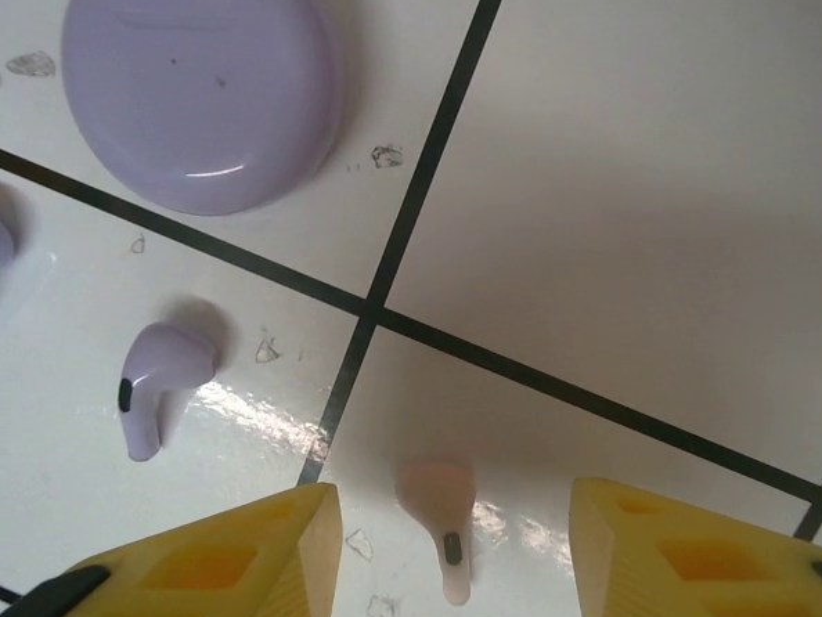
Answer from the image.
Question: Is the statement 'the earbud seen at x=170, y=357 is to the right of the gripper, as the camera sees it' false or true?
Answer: False

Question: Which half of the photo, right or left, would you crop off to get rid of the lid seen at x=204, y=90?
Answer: Left

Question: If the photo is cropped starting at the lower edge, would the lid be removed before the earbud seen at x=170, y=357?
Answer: No

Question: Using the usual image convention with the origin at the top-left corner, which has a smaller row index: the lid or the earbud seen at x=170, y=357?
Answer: The lid

